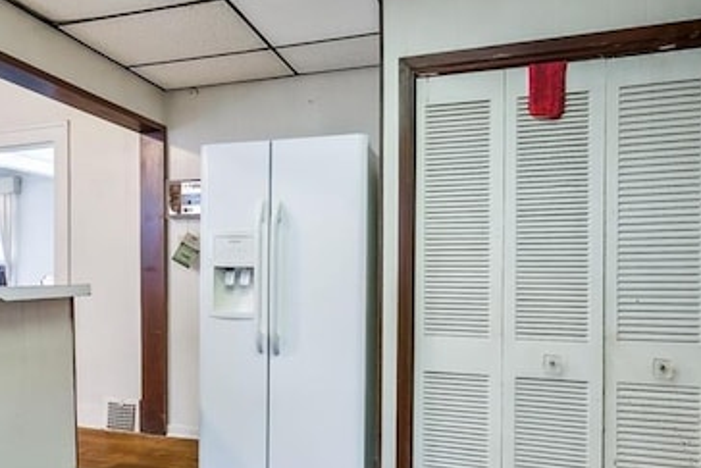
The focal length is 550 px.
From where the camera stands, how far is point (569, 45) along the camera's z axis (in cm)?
244

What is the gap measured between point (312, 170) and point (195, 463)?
6.39 ft

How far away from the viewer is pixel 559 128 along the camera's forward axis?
8.13 ft

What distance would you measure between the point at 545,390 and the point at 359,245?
105 centimetres

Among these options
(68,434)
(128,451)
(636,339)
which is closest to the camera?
(636,339)

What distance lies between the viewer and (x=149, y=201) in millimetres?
3799

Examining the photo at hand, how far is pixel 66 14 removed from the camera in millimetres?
2696

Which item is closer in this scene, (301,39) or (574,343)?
(574,343)

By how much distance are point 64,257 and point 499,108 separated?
3229mm

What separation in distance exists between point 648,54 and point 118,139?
327 centimetres

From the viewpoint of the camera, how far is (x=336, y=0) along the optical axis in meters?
2.70

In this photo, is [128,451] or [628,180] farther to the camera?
[128,451]

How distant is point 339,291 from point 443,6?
53.9 inches

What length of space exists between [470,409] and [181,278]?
2.21 m

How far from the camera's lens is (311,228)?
9.14 feet

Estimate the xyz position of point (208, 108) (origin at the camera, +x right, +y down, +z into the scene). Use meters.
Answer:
(-1.00, -0.86, 3.84)

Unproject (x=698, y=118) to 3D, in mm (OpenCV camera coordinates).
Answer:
(1334, -437, 2361)

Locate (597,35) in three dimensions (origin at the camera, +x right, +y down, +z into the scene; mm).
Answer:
(972, -782, 2415)

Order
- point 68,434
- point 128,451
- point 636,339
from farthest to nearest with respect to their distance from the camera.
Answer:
point 128,451
point 68,434
point 636,339

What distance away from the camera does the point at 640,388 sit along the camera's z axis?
7.64ft

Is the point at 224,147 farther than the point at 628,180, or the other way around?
the point at 224,147

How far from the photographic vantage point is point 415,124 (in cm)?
261

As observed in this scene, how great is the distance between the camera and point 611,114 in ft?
7.98
